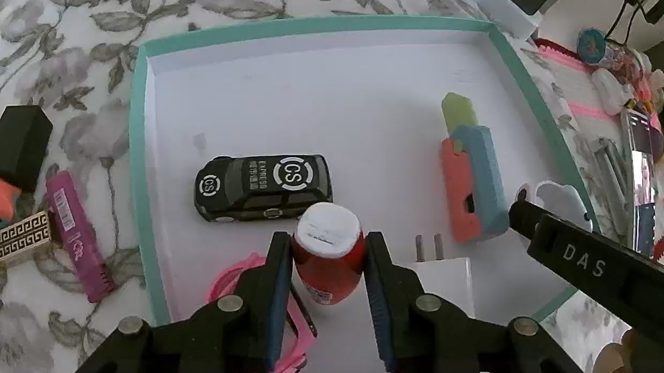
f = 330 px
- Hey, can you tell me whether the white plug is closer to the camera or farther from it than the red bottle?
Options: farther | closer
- farther
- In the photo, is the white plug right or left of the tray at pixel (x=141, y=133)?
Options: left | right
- right
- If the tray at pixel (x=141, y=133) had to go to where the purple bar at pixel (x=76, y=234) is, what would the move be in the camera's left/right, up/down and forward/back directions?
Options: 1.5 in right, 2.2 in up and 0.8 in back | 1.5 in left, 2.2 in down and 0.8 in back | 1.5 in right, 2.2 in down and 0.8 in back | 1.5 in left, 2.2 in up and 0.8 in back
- 1.5 in left, 2.2 in down and 0.8 in back
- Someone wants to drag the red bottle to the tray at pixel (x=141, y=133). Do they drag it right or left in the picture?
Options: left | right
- left
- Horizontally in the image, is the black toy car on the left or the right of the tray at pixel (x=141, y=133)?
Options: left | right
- right
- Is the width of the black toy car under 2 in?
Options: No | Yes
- Yes
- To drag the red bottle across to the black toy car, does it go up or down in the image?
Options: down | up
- up
